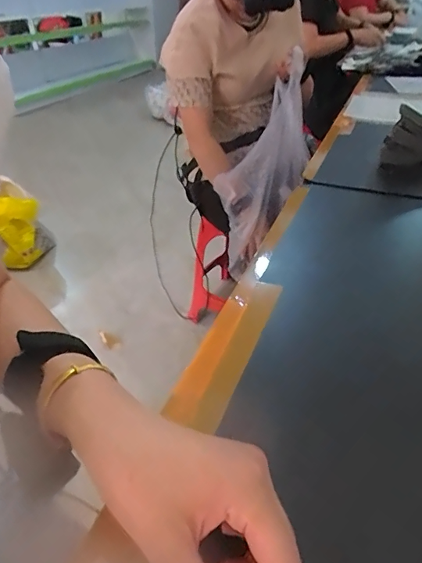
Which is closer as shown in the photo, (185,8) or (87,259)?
(185,8)

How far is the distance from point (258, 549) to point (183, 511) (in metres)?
0.04

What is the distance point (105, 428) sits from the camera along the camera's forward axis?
0.23 m

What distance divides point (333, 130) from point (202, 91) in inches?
12.77

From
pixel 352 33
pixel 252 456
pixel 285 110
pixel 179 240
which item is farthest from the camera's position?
pixel 352 33

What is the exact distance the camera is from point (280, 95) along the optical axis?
1031mm

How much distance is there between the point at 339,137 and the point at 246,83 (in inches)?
12.31

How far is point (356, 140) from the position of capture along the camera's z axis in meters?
0.93

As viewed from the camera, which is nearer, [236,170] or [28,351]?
[28,351]

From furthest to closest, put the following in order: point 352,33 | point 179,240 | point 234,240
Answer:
point 352,33
point 179,240
point 234,240

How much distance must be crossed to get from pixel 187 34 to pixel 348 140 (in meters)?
0.45

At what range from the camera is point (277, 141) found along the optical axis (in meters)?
1.04

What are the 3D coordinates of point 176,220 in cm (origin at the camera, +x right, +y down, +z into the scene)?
(-14.8, -25.8, 187.0)

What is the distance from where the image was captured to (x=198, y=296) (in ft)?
5.15

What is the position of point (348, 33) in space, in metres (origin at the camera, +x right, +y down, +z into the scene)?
(0.626, -1.125, 1.993)

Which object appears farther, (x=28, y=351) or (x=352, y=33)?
(x=352, y=33)

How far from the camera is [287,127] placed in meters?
1.00

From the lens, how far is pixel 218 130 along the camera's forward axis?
1177 millimetres

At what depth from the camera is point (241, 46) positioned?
1.11m

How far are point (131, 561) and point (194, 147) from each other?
3.329ft

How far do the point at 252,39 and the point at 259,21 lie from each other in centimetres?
5.3

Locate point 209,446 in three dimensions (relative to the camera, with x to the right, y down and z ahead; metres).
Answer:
(-0.001, 0.084, 0.224)

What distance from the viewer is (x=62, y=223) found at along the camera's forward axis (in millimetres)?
2116
